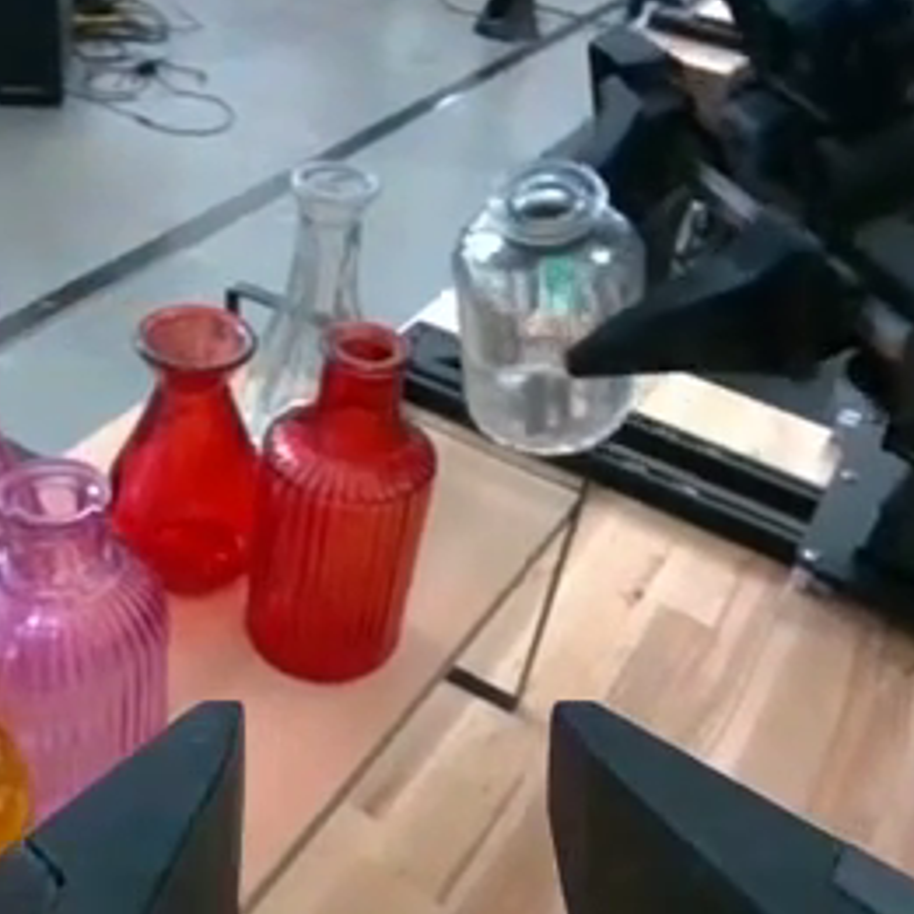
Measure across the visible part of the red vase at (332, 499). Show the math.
True size ≈ 5.6 cm
Endpoints: (259, 486), (424, 517)
Apparent size = sqrt((424 - 259)^2 + (517 - 486)^2) = 168 px
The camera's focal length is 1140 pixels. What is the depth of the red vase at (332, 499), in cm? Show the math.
Depth = focal length * true size / apparent size = 1140 * 5.6 / 168 = 38.0 cm
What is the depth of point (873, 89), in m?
0.334
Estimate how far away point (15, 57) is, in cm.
342.7
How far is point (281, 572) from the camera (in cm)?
39.6
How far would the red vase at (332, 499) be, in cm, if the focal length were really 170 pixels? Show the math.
Depth = focal length * true size / apparent size = 170 * 5.6 / 168 = 5.7 cm
